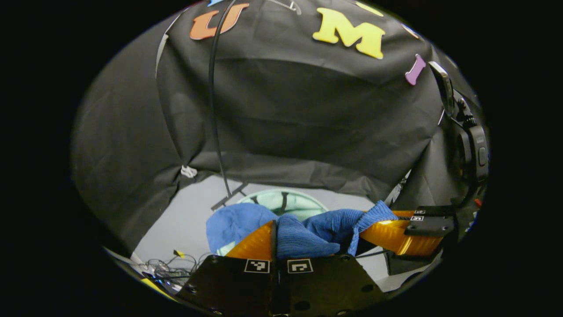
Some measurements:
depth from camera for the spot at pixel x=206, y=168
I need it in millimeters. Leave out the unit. 857
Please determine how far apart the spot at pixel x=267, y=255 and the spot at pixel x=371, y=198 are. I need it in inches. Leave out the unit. 49.1
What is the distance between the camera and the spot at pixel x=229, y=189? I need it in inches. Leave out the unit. 33.7
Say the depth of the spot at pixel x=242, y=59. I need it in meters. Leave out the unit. 0.394
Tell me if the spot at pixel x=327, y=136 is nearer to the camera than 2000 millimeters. Yes
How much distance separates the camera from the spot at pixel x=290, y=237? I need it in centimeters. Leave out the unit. 10.2
